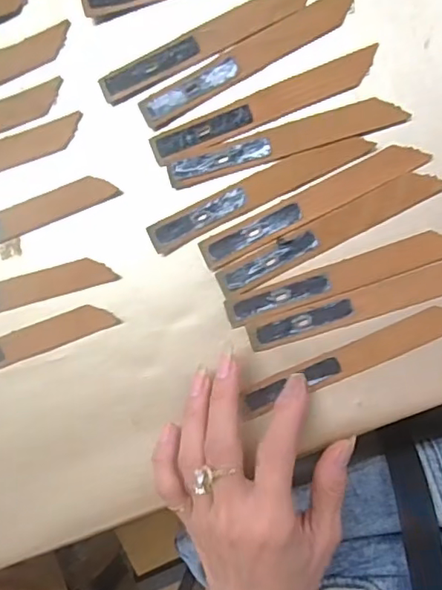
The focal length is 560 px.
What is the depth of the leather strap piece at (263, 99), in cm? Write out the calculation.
Edges: (153, 153), (373, 61)
Actual size ≈ 12.5 cm
Size in the image = √((373 - 153)² + (153 - 61)²) = 238 px
Distance from the camera = focal length × actual size / size in the image = 560 × 12.5 / 238 = 29.4 cm
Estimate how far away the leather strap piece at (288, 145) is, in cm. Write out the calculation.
Edges: (167, 175), (400, 108)
Actual size ≈ 12.8 cm
Size in the image = √((400 - 167)² + (175 - 108)²) = 242 px
Distance from the camera = focal length × actual size / size in the image = 560 × 12.8 / 242 = 29.6 cm
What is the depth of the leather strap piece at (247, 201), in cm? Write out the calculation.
Edges: (152, 244), (362, 137)
Actual size ≈ 12.6 cm
Size in the image = √((362 - 152)² + (244 - 137)²) = 236 px
Distance from the camera = focal length × actual size / size in the image = 560 × 12.6 / 236 = 29.9 cm
